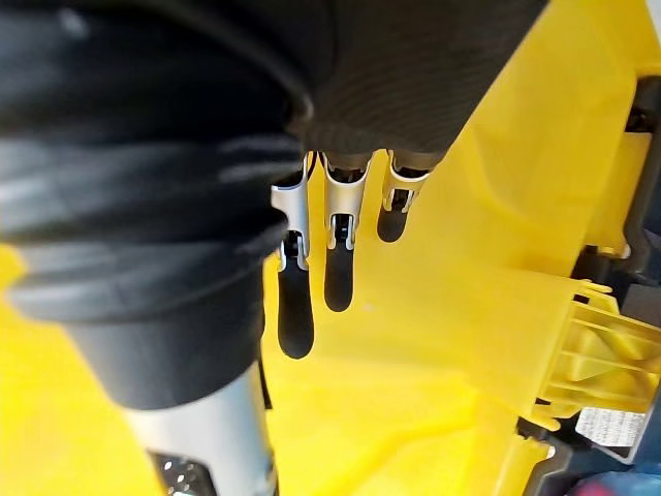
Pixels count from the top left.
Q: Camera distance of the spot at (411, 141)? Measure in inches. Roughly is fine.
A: It's roughly 3 inches from the lens.
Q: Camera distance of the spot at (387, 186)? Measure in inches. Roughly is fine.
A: It's roughly 6 inches from the lens.
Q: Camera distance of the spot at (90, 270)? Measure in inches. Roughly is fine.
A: It's roughly 2 inches from the lens.
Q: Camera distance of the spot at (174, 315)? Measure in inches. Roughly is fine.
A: It's roughly 2 inches from the lens.
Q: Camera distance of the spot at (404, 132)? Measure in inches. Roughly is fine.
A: It's roughly 3 inches from the lens.
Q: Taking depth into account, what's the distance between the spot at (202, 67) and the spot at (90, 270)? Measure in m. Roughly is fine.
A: roughly 0.03 meters
